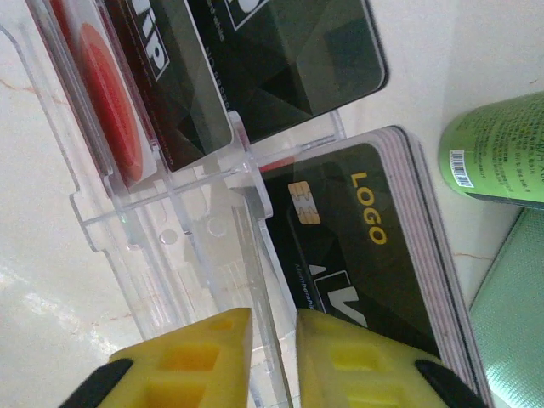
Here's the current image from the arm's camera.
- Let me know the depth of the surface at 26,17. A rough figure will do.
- 6 inches
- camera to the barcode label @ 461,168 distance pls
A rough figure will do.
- 6 inches
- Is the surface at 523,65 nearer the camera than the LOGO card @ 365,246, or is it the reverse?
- The LOGO card @ 365,246
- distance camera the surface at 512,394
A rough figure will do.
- 6 inches
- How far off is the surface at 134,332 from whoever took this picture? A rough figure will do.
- 7 inches
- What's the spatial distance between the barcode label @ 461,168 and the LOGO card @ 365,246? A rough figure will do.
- 5 inches
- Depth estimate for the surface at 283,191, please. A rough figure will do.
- 3 inches
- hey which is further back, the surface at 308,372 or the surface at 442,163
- The surface at 442,163
